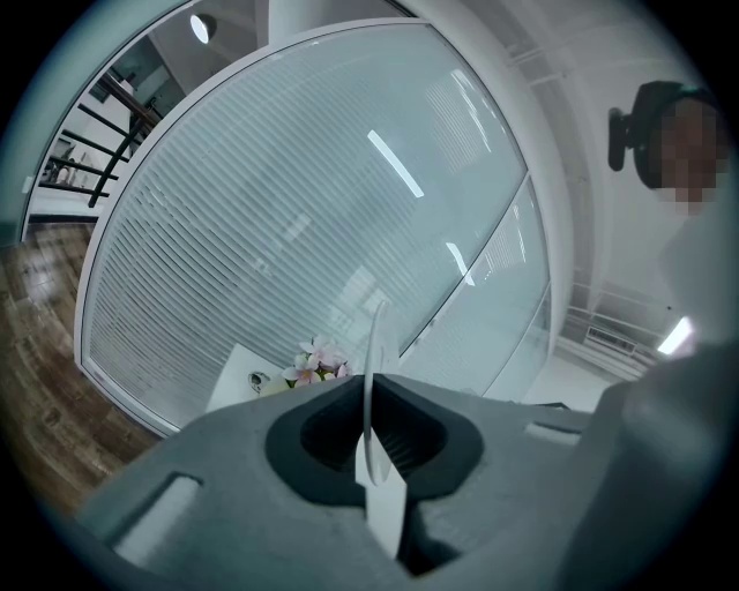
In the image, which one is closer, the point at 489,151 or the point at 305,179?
the point at 305,179

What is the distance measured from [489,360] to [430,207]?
3.474 ft

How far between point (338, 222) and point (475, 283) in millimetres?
644

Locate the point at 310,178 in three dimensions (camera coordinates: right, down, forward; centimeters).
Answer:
(-15.7, -30.3, 40.2)

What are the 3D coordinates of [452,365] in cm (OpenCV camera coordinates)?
(42.8, 38.0, 81.4)

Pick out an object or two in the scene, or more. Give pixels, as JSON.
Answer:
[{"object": "plate", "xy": [373, 358]}]

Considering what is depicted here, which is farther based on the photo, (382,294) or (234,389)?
(382,294)

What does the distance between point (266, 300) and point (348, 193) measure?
1.240 ft

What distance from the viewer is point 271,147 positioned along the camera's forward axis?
0.339 meters

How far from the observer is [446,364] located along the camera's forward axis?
789 millimetres

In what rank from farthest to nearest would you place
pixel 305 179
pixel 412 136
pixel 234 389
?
pixel 412 136
pixel 305 179
pixel 234 389

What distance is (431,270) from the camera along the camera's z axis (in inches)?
24.48

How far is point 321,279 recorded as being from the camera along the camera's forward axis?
0.488 m

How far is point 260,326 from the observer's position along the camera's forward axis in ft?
1.483

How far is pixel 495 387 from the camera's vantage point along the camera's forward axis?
1.208 m

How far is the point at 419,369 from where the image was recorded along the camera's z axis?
2.358 feet

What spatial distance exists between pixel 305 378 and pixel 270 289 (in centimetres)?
28.0

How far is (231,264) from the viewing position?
15.09 inches
